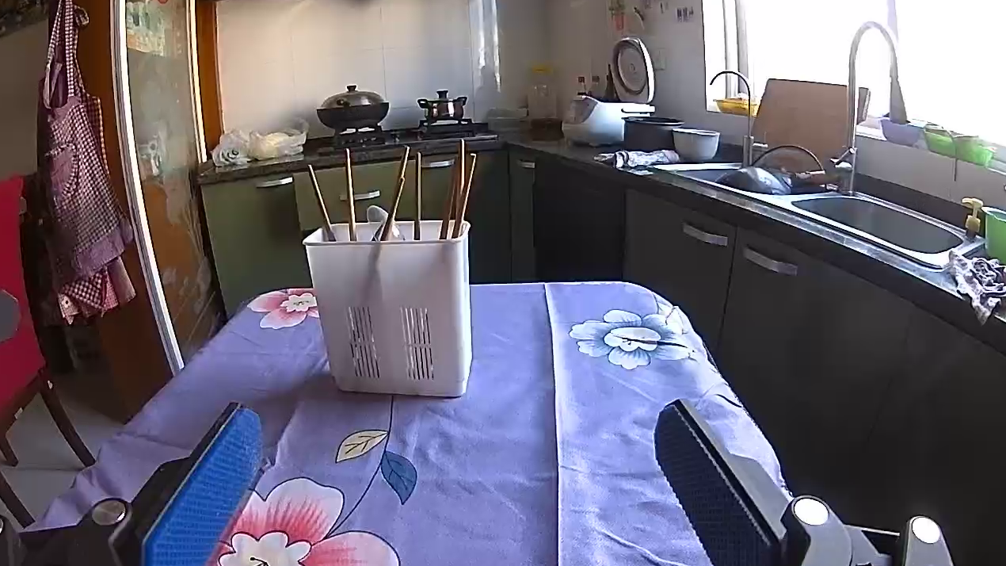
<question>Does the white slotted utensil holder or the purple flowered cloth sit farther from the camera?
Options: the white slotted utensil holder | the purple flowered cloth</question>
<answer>the white slotted utensil holder</answer>
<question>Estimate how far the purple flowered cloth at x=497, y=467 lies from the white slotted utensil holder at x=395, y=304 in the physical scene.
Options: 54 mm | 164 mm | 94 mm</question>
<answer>164 mm</answer>
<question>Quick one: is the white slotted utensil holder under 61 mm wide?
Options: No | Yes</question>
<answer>No</answer>
